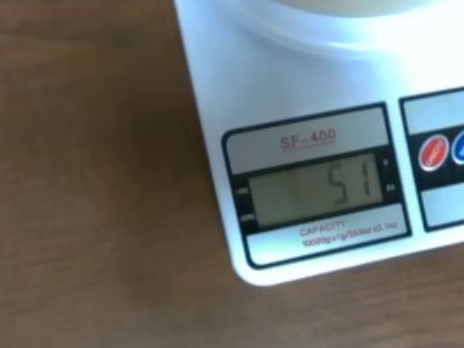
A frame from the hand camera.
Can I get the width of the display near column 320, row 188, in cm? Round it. 2 centimetres
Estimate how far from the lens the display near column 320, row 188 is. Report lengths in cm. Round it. 23 centimetres
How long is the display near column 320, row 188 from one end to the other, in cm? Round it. 5 centimetres
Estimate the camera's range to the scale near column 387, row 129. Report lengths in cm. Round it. 23 centimetres
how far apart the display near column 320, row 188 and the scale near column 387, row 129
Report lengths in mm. 36 millimetres
